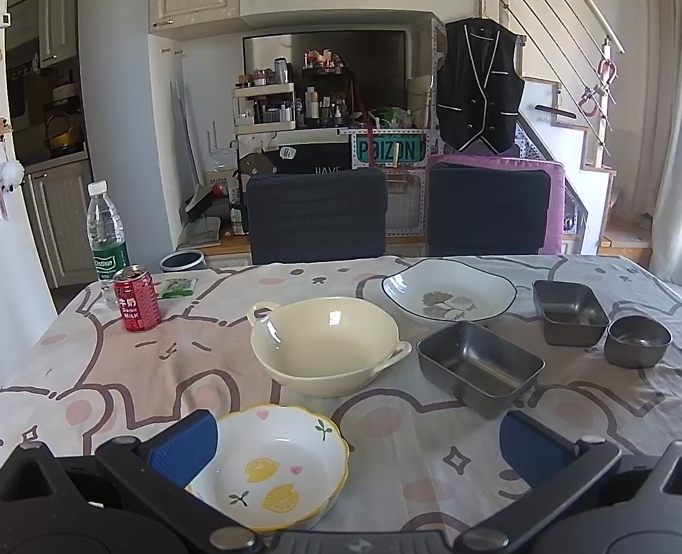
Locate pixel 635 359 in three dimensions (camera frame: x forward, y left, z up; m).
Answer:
(0.472, -0.397, -0.103)

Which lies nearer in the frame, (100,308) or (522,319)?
(522,319)

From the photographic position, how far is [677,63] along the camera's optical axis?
79.21 inches

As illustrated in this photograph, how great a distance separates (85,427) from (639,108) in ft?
11.574

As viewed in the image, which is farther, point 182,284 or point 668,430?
point 182,284

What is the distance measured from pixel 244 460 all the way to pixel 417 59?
2404 mm

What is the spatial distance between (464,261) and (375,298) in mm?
229

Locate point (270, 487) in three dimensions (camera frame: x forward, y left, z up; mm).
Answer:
(357, 67, -193)

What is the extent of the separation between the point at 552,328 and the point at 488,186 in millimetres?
766

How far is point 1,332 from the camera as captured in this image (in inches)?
35.87

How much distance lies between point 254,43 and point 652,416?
8.424 ft

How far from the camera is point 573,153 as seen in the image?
2.156 meters

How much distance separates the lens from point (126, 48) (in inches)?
70.29

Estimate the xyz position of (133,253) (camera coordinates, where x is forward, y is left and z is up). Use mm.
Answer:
(2290, 1208, 157)

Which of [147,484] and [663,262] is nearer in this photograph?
[147,484]

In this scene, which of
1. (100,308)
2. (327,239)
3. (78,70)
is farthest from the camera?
(78,70)

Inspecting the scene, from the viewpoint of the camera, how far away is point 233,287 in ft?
2.455

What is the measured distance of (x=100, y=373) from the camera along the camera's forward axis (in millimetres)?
524

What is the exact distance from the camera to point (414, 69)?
90.52 inches

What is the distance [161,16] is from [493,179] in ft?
5.848

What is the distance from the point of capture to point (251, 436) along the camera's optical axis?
399 mm

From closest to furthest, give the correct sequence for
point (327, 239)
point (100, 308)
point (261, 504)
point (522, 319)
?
point (261, 504) < point (522, 319) < point (100, 308) < point (327, 239)

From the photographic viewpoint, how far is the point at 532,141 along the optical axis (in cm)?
212.0
